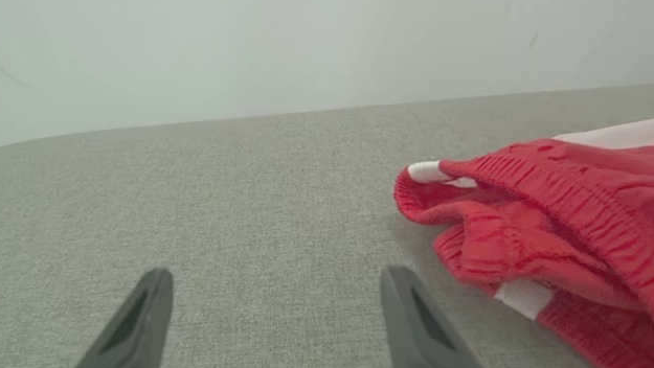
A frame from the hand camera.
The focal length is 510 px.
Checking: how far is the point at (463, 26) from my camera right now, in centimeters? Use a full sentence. Along the camera's viewing axis, the point at (463, 26) is 59 cm out.
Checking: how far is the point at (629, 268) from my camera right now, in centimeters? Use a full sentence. Along the camera's viewing axis, the point at (629, 268) is 17 cm out.
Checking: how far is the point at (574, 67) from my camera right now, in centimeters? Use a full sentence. Along the camera's viewing axis, the point at (574, 67) is 62 cm out.
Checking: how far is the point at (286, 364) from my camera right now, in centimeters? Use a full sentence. Along the camera's viewing axis, the point at (286, 364) is 19 cm out.
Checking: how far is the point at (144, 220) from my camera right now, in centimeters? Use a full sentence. Along the camera's viewing axis, the point at (144, 220) is 29 cm out.
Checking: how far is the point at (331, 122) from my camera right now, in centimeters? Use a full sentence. Along the camera's viewing axis, the point at (331, 122) is 39 cm out.
